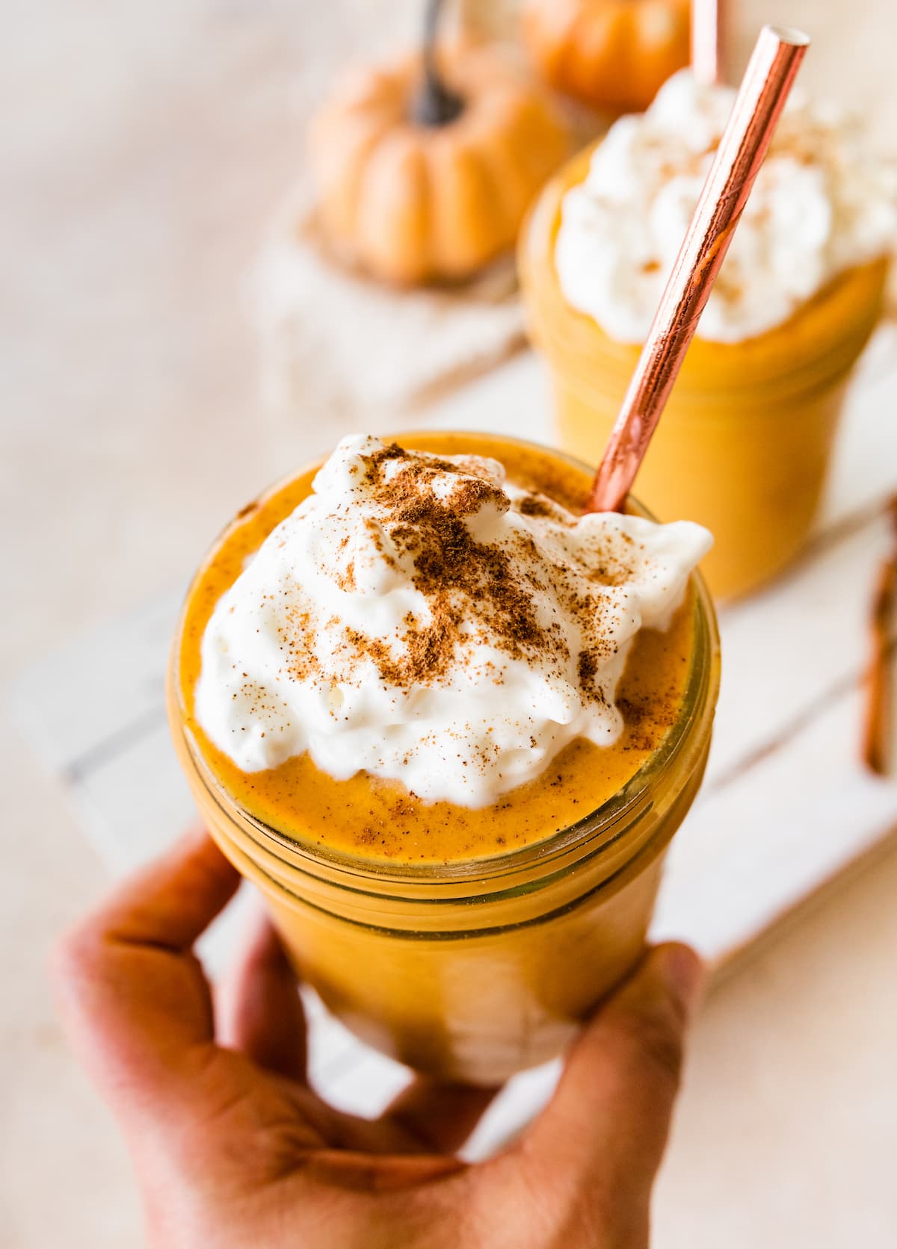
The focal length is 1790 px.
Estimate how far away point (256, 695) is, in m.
0.257
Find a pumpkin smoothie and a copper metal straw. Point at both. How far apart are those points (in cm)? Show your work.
Pumpkin smoothie: pixel (450, 734), depth ≈ 25.0 cm
Copper metal straw: pixel (699, 258), depth ≈ 24.8 cm
Difference across the image ≈ 7.4 cm
Depth difference = 25.0 − 24.8 = 0.2 cm
Total distance = √(difference across the image² + depth difference²) = √(7.4² + 0.2²) = 7.4 cm
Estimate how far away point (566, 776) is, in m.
0.256
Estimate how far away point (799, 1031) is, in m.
0.374
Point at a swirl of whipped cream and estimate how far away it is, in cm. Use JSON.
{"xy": [433, 627], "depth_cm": 25.0}
